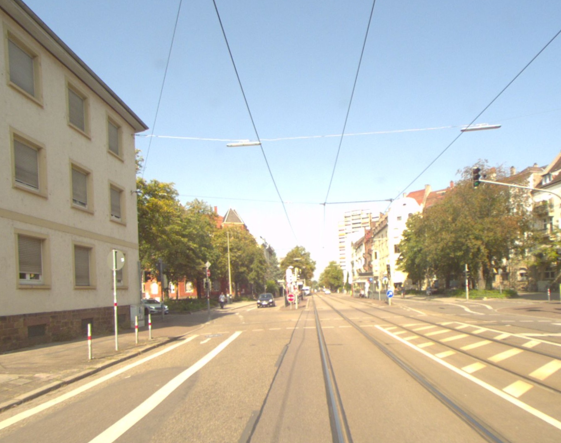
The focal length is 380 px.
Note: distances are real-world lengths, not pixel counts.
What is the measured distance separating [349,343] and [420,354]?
8.72 ft

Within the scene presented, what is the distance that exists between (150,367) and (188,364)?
1.05 metres

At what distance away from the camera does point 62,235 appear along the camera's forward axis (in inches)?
534

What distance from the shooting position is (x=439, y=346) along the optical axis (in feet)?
31.2

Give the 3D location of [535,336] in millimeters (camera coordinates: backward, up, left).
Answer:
(-10492, -3384, -7551)

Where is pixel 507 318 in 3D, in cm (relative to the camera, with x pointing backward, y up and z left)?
(-1624, -439, -1027)

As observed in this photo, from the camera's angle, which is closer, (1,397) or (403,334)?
(1,397)

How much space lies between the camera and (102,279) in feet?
51.3

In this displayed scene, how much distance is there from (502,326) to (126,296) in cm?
1601

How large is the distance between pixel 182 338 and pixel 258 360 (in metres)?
7.27

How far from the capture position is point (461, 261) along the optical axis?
120ft

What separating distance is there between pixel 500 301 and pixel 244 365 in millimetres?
27119

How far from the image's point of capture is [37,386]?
691cm

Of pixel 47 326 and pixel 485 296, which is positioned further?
pixel 485 296

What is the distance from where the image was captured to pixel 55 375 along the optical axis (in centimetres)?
781

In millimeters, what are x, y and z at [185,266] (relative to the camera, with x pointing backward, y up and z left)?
(-38243, -4780, 9548)

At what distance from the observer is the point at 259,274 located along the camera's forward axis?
68.2m

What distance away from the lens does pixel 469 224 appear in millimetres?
34962

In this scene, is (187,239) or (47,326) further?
(187,239)

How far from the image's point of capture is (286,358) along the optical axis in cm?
867

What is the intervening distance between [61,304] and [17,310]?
1.93 m

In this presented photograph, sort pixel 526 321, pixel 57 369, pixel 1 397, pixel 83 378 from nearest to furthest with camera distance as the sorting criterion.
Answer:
1. pixel 1 397
2. pixel 83 378
3. pixel 57 369
4. pixel 526 321

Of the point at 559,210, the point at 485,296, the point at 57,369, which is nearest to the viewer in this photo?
the point at 57,369
